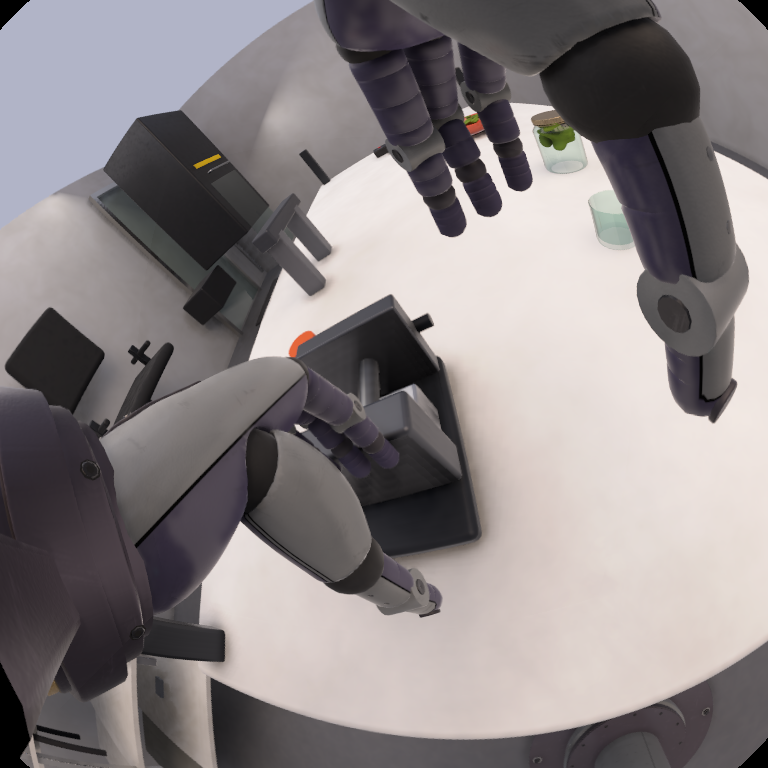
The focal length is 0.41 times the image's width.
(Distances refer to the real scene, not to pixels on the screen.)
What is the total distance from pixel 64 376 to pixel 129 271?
134.3 centimetres

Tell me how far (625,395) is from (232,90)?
14.010ft

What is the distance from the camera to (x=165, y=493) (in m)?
0.05

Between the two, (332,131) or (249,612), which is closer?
(249,612)

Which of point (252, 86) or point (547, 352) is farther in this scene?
point (252, 86)

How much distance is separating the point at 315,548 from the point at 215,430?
43 millimetres

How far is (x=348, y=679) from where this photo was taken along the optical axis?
0.22m

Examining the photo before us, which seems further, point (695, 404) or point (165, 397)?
point (165, 397)

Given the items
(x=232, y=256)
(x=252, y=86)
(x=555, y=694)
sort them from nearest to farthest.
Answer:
1. (x=555, y=694)
2. (x=252, y=86)
3. (x=232, y=256)

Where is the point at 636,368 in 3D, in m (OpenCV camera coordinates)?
(0.254, -0.016, 0.246)

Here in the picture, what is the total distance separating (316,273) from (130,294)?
2.48 m

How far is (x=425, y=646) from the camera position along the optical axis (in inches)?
8.38

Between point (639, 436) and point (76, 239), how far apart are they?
3378mm

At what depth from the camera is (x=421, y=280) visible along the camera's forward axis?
0.52m

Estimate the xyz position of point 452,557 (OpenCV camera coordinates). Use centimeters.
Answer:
(6.3, 15.9, 25.4)

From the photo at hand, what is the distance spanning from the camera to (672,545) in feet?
0.49

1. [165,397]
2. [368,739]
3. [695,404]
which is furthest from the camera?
[368,739]

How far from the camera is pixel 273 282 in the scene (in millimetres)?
3547

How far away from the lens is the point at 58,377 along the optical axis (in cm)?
115.9

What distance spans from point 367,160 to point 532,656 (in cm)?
220.3

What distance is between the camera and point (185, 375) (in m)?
2.38

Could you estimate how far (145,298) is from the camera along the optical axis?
2.18 metres

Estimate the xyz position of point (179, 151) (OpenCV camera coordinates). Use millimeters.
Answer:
(-1695, -1927, 1709)
